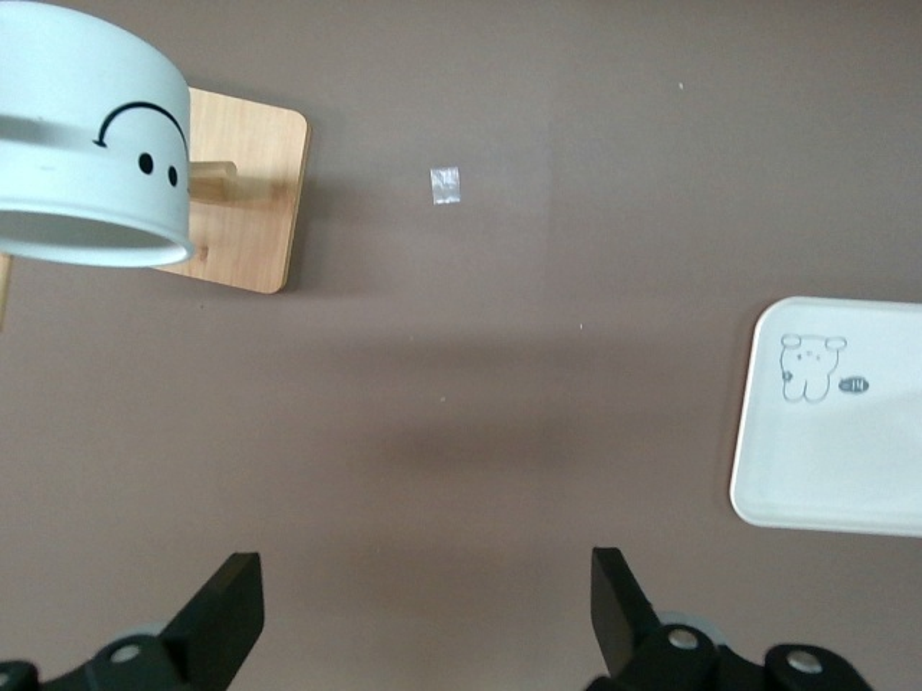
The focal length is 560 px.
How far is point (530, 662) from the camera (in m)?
0.57
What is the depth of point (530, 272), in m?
0.50
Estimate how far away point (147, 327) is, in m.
0.52
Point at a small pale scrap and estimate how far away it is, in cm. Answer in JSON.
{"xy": [447, 180], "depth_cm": 48.8}
